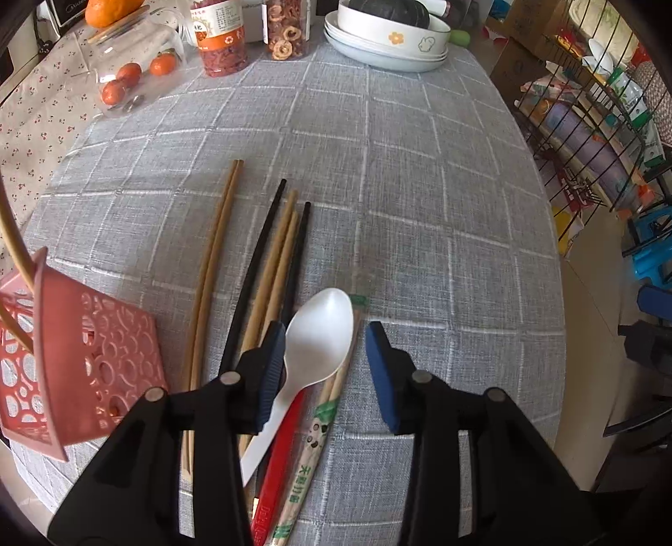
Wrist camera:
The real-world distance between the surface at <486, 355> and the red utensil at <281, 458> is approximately 146 millimeters.
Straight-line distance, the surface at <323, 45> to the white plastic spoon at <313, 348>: 377 millimeters.
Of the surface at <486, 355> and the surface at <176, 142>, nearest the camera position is the surface at <486, 355>.
